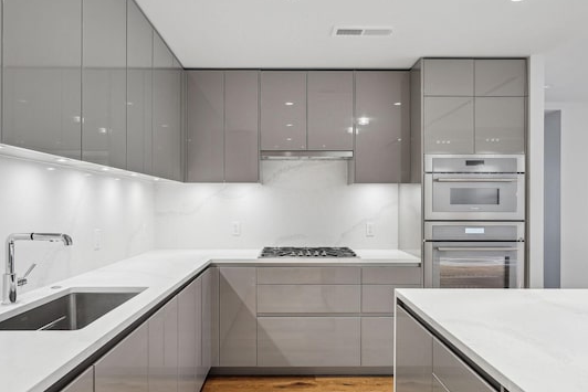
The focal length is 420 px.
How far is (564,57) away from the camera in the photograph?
3.61 metres

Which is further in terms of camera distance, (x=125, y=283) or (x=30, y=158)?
(x=125, y=283)

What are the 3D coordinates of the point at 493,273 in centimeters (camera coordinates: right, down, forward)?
(153, 59, 319)

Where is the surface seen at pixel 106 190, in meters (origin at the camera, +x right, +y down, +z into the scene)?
(-1.24, -0.04, 2.73)

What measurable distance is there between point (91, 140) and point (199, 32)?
130 centimetres

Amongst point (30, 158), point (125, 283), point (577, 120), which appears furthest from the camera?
point (577, 120)

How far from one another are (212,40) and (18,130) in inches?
72.2

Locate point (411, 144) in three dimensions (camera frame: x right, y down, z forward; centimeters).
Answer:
(97, -43, 343)

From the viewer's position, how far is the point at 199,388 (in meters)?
2.77

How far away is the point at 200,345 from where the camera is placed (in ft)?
9.12

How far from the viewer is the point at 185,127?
3.42 m

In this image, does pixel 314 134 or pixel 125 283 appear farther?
pixel 314 134

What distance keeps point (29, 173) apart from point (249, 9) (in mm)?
1460

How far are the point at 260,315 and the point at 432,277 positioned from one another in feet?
4.43

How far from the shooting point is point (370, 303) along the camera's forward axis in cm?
317

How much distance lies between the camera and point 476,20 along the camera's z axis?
258 centimetres

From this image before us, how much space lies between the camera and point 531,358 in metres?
1.09

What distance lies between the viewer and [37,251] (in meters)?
1.96

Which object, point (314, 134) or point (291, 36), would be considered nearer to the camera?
point (291, 36)

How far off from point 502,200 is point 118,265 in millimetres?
2827

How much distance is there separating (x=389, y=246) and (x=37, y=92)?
10.1 feet

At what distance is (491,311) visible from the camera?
1.56 m

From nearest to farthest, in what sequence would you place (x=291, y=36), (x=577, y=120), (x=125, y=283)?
(x=125, y=283) < (x=291, y=36) < (x=577, y=120)
